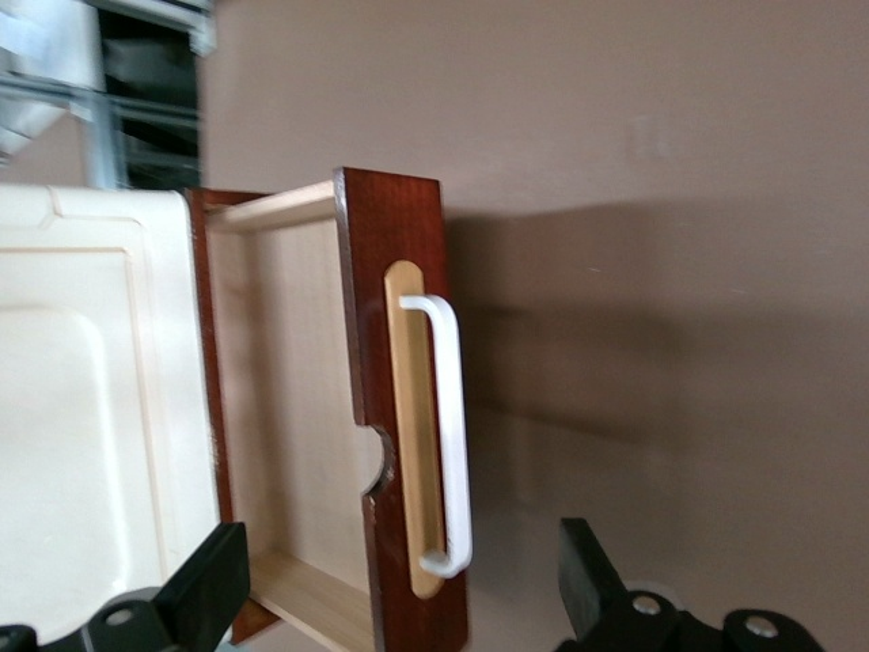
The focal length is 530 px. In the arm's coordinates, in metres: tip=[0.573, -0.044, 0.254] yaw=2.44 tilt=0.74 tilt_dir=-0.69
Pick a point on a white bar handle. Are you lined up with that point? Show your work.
White bar handle: at (441, 564)
Spot straight below the gripper: (677, 359)
Offset right in the picture ~ -0.057 m
Offset up in the picture ~ -0.087 m
Picture right, in the arm's axes = (cos(yaw), sin(yaw)) = (cos(2.44), sin(2.44)) = (-0.764, 0.645)
Picture up, in the arm's axes = (-sin(yaw), cos(yaw)) = (-0.645, -0.764)
Move = offset right * picture right + offset up * picture up = -0.057 * (-0.764, 0.645) + (-0.087) * (-0.645, -0.764) = (0.100, 0.030) m
Target = tip + move = (0.573, -0.044) + (0.100, 0.030) = (0.673, -0.014) m
Distance to move = sqrt(0.100**2 + 0.030**2) = 0.104 m
Lined up (within 0.02 m)? 0.104 >= 0.02, so no
